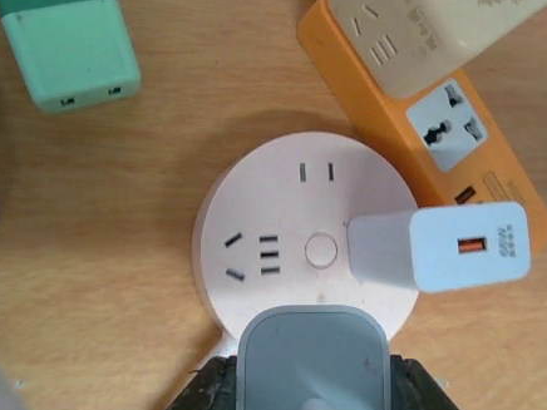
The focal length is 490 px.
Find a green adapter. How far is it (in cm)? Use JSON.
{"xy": [68, 35], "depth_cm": 18.0}
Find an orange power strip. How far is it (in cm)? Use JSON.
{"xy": [467, 156], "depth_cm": 23.0}
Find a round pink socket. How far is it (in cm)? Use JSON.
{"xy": [271, 199], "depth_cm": 19.9}
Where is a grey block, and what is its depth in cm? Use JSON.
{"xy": [314, 349], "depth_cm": 8.6}
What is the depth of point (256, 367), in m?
0.085
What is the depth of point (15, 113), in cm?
19.5
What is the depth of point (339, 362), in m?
0.086
